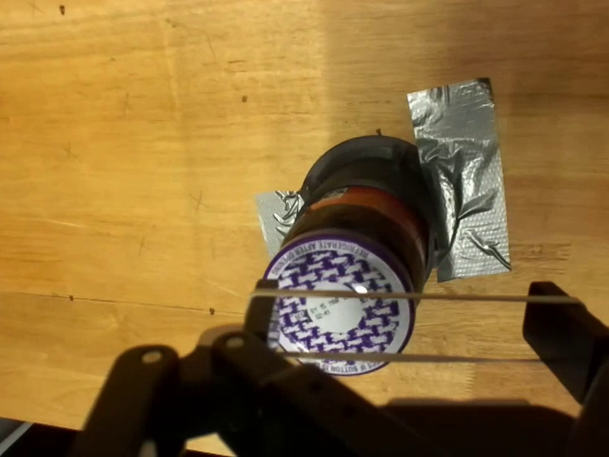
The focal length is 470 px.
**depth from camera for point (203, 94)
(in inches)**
12.8 in

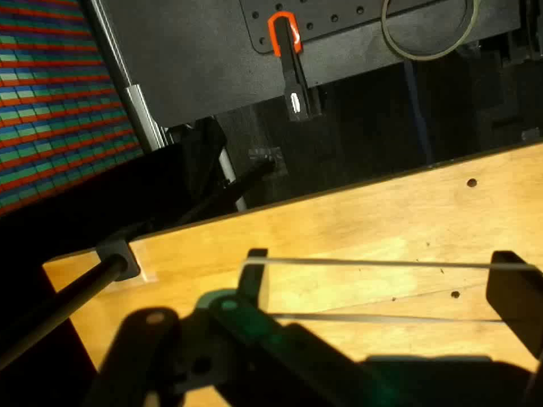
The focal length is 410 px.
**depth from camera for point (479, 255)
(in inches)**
17.2 in

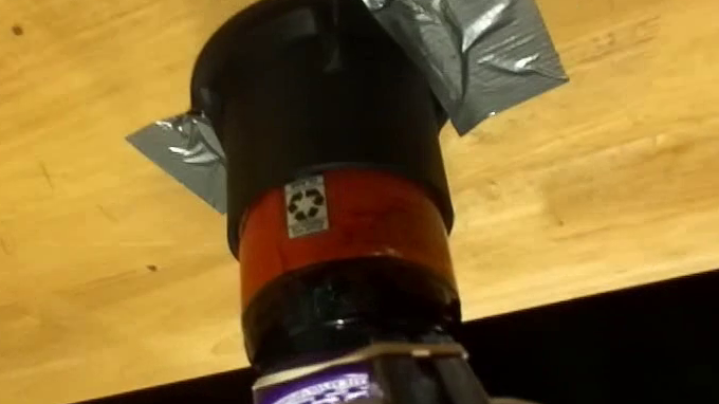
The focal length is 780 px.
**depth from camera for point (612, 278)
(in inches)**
19.1 in

